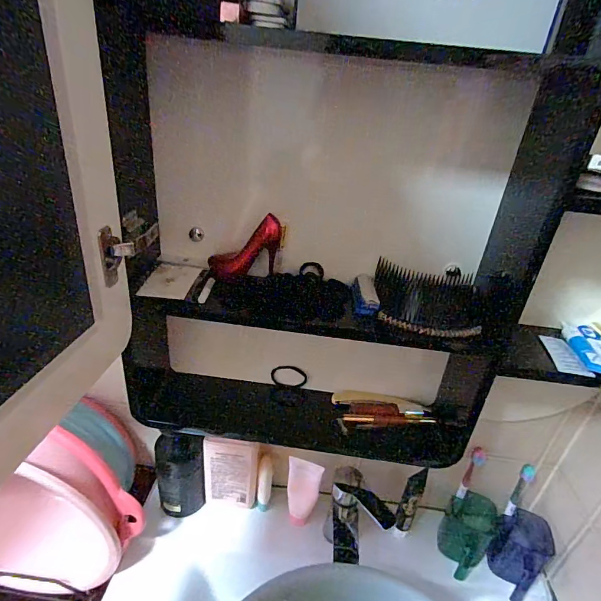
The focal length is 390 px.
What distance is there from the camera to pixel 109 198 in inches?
14.75

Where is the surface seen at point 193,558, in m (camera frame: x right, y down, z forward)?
(-0.180, 0.436, 0.652)

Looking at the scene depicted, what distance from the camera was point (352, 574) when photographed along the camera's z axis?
55.4 centimetres

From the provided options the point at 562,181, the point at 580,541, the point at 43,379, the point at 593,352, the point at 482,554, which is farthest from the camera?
the point at 482,554

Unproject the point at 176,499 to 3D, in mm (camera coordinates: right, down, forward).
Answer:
(-218, 350, 680)

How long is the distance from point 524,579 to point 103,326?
2.444 ft

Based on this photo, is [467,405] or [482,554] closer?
[467,405]

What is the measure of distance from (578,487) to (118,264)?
0.74 meters

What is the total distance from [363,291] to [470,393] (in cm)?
18.1

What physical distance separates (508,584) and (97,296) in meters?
0.76

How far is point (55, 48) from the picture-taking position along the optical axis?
286mm

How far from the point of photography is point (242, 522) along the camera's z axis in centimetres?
70.7

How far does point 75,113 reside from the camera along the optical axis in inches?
12.26

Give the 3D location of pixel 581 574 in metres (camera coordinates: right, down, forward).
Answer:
(0.424, 0.412, 0.582)

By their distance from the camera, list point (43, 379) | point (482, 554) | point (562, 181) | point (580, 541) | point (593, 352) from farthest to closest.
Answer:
point (482, 554) > point (580, 541) > point (593, 352) > point (562, 181) > point (43, 379)

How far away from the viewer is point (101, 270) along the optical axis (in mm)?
380

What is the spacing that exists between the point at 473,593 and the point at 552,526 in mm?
174

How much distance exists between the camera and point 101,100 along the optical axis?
1.105 ft

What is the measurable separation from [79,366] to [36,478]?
0.25 metres

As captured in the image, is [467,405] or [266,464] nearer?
[467,405]

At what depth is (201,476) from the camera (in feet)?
2.26

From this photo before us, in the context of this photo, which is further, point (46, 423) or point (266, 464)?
point (266, 464)

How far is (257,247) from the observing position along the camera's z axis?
47.9cm
